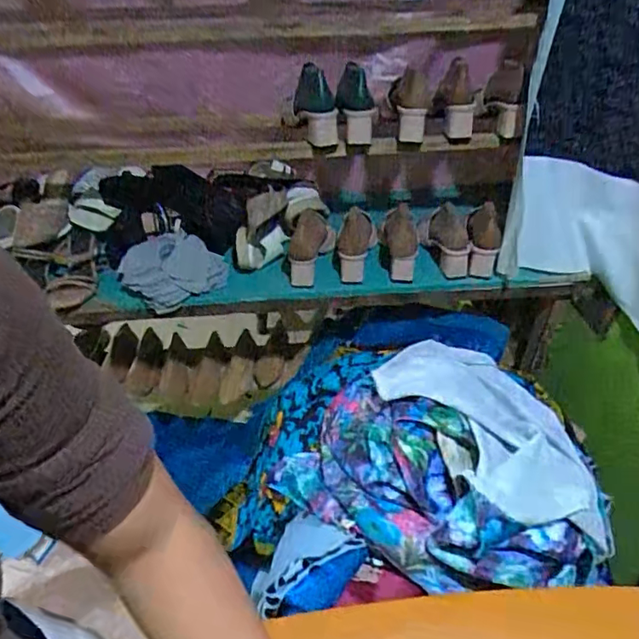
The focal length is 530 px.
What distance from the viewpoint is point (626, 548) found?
1.099 meters

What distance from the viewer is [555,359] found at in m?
1.177

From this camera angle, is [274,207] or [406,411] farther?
[274,207]

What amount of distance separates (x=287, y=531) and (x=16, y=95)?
1.028 metres

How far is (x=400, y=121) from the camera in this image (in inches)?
38.97

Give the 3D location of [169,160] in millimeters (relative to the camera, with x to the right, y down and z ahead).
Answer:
(-312, -332, 1115)

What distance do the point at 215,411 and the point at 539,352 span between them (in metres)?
0.894

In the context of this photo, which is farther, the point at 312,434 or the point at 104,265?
the point at 104,265

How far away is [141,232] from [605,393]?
1.037 metres

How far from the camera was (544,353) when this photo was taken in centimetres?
119.1

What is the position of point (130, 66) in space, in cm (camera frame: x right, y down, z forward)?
(-41.4, -55.6, 117.1)

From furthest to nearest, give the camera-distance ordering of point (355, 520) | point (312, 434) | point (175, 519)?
point (312, 434) → point (355, 520) → point (175, 519)

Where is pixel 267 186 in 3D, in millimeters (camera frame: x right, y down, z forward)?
(-113, -288, 1154)

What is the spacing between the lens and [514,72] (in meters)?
1.046

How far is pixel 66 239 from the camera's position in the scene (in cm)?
112.3

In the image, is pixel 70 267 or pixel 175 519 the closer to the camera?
pixel 175 519

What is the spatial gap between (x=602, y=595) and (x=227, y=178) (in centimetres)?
96.9

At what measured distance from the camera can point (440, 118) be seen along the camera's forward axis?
1.060m

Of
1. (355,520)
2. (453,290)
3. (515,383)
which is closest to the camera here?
(355,520)

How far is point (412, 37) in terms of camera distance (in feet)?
3.521

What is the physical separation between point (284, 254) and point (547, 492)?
2.248 feet

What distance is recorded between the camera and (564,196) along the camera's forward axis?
103.9 cm

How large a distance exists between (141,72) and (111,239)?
0.387 metres
